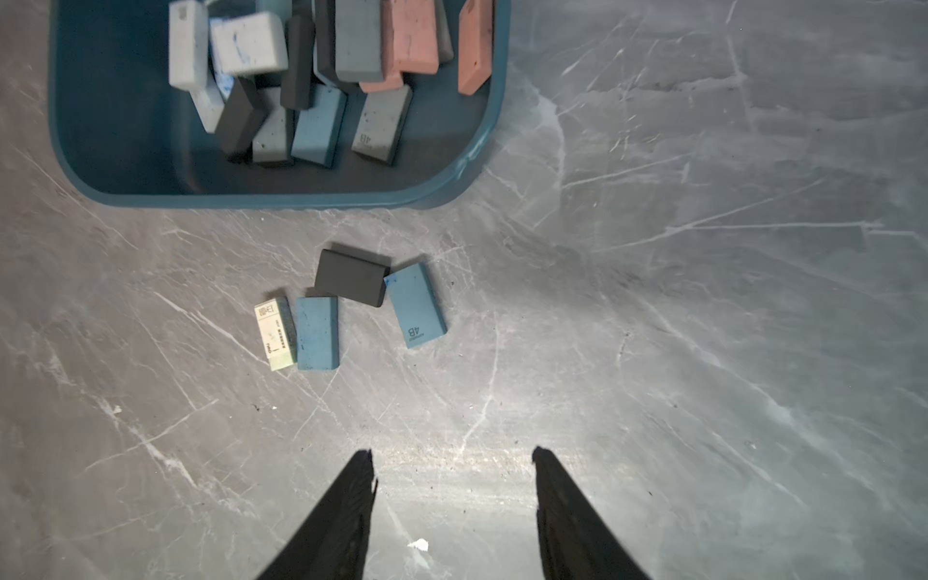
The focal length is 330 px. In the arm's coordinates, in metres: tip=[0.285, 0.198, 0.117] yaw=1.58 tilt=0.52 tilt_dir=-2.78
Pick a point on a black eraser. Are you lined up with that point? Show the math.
Black eraser: pixel (349, 278)
Spot straight below the gripper: (489, 375)
Offset right in the picture ≈ -0.086 m
Offset up in the picture ≈ 0.055 m
Picture right, in the arm's axes = (cos(yaw), sin(yaw)) = (cos(1.58), sin(1.58)) = (-0.009, 1.000)
Picture up, in the arm's axes = (-sin(yaw), cos(yaw)) = (-1.000, -0.009)
Move = offset right × picture right + offset up × picture up = -0.086 × (-0.009, 1.000) + 0.055 × (-1.000, -0.009) = (-0.054, -0.086) m
Goal = tip + move = (0.285, 0.198) + (-0.054, -0.086) = (0.231, 0.112) m
Length of the move = √((-0.054)² + (-0.086)²) = 0.102 m
Lined up (within 0.02 m)? 0.102 ≥ 0.02, so no
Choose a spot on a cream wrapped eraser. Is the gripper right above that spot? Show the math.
Cream wrapped eraser: pixel (274, 334)
Spot straight below the gripper: (489, 375)
Offset right in the picture ≈ -0.138 m
Offset up in the picture ≈ 0.020 m
Picture right, in the arm's axes = (cos(yaw), sin(yaw)) = (cos(1.58), sin(1.58)) = (-0.009, 1.000)
Picture up, in the arm's axes = (-sin(yaw), cos(yaw)) = (-1.000, -0.009)
Move = offset right × picture right + offset up × picture up = -0.138 × (-0.009, 1.000) + 0.020 × (-1.000, -0.009) = (-0.019, -0.138) m
Goal = tip + move = (0.285, 0.198) + (-0.019, -0.138) = (0.266, 0.060) m
Length of the move = √((-0.019)² + (-0.138)²) = 0.139 m
Lined up (within 0.02 m)? 0.139 ≥ 0.02, so no
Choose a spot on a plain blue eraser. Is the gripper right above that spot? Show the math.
Plain blue eraser: pixel (317, 334)
Spot straight below the gripper: (489, 375)
Offset right in the picture ≈ -0.109 m
Offset up in the picture ≈ 0.021 m
Picture right, in the arm's axes = (cos(yaw), sin(yaw)) = (cos(1.58), sin(1.58)) = (-0.009, 1.000)
Picture up, in the arm's axes = (-sin(yaw), cos(yaw)) = (-1.000, -0.009)
Move = offset right × picture right + offset up × picture up = -0.109 × (-0.009, 1.000) + 0.021 × (-1.000, -0.009) = (-0.020, -0.109) m
Goal = tip + move = (0.285, 0.198) + (-0.020, -0.109) = (0.265, 0.089) m
Length of the move = √((-0.020)² + (-0.109)²) = 0.111 m
Lined up (within 0.02 m)? 0.111 ≥ 0.02, so no
